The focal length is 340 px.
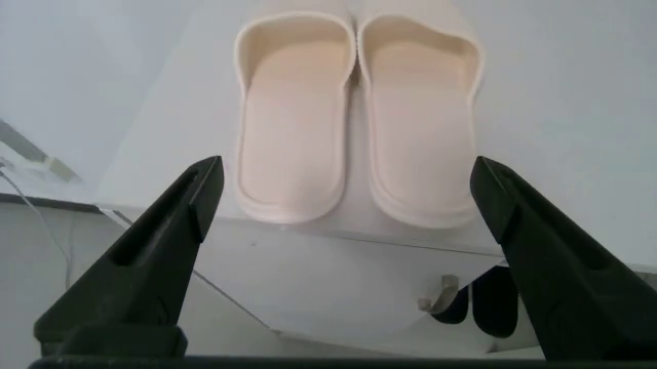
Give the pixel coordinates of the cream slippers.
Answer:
(412,113)

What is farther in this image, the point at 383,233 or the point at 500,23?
the point at 500,23

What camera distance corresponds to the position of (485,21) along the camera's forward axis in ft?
1.032

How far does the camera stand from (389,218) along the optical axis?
0.717ft

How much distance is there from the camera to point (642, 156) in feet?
0.792

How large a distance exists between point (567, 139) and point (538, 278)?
0.219 metres

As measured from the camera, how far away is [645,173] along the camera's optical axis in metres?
0.232

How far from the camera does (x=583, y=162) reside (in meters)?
0.240

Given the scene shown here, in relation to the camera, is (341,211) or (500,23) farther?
(500,23)

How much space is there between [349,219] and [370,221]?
13 millimetres

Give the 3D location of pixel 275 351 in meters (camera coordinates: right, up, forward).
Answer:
(-0.128, -0.423, 0.843)

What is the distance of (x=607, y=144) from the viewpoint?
9.84 inches

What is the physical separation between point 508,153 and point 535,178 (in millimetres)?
27

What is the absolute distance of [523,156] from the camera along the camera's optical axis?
246 millimetres

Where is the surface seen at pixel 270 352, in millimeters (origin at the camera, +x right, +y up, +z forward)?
(-141, -425, 840)

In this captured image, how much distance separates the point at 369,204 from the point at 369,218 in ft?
0.035

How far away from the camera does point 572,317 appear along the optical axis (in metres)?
0.074
